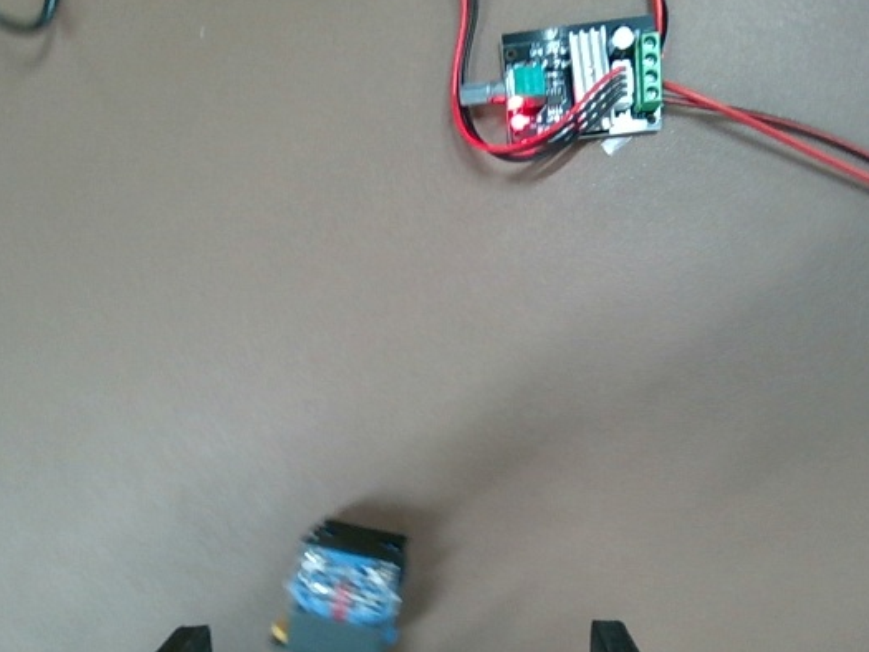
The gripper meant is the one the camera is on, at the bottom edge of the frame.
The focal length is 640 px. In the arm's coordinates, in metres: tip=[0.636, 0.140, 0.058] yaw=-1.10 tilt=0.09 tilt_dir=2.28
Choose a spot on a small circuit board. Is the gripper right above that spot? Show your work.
Small circuit board: pixel (552, 65)
Spot straight below the gripper: (433, 547)
Gap right in the picture ~ 0.043 m
Gap up in the picture ~ 0.162 m
Picture right, in the arm's axes = (cos(yaw), sin(yaw)) = (cos(-1.10), sin(-1.10)) = (0.454, -0.891)
Picture up, in the arm's axes = (-sin(yaw), cos(yaw)) = (0.891, 0.454)
Move = gap right * picture right + gap up * picture up = 0.043 * (0.454, -0.891) + 0.162 * (0.891, 0.454) = (0.164, 0.035) m
Goal = tip + move = (0.636, 0.140) + (0.164, 0.035) = (0.800, 0.175) m
Distance to move = sqrt(0.164**2 + 0.035**2) = 0.168 m
Lined up (within 0.02 m)? 0.168 >= 0.02, so no
